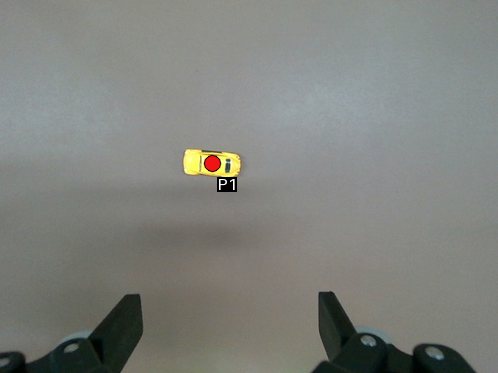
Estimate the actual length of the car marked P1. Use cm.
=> 10.8 cm.
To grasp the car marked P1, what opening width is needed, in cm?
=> 4.5 cm.
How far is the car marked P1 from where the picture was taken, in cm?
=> 55.1 cm.
